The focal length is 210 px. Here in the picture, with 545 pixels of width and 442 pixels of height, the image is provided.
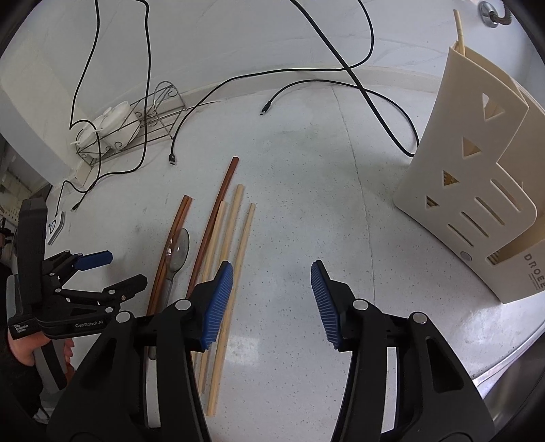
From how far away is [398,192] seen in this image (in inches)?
7.10

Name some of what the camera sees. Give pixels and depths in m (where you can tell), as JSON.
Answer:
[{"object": "spoon", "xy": [176, 253], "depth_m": 0.212}, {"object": "cream utensil holder", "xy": [477, 190]}]

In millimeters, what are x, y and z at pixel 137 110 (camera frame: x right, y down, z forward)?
(-303, -235, 359)

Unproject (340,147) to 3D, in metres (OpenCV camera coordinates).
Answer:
(0.089, -0.086, 0.246)

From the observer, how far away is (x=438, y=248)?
163 mm

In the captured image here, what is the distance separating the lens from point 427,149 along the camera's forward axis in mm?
117

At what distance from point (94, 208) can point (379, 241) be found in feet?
1.58

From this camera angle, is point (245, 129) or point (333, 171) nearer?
point (333, 171)

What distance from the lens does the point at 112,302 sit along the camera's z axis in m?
0.14

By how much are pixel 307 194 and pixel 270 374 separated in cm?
18.8

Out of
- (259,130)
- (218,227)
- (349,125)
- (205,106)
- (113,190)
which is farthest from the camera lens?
(205,106)

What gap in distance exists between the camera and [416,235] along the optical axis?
6.95 inches

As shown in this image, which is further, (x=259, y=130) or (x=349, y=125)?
(x=259, y=130)

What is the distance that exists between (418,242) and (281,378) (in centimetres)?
18.5

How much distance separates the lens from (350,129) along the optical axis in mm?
258

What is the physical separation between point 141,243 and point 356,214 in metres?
0.27

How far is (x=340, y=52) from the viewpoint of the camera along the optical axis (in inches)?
10.51

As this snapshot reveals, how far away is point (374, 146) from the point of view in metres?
0.24
